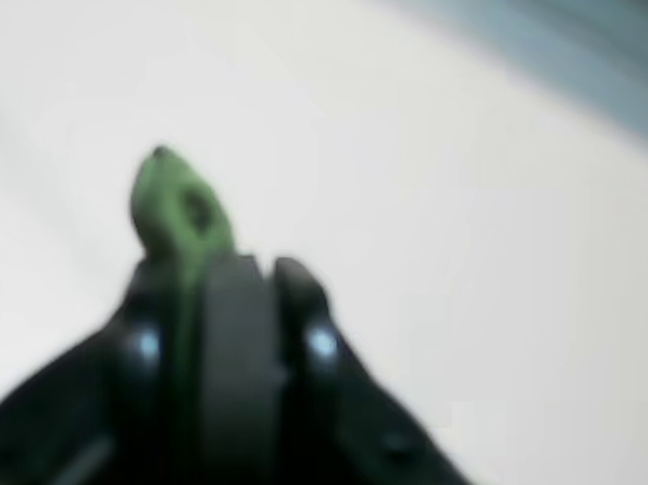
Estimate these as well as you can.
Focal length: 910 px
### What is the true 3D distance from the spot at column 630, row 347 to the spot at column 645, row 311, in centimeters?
2.5 centimeters

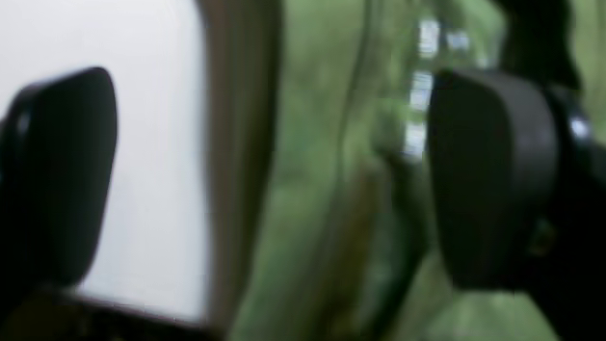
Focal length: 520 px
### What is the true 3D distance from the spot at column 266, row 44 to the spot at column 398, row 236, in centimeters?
6.1 centimeters

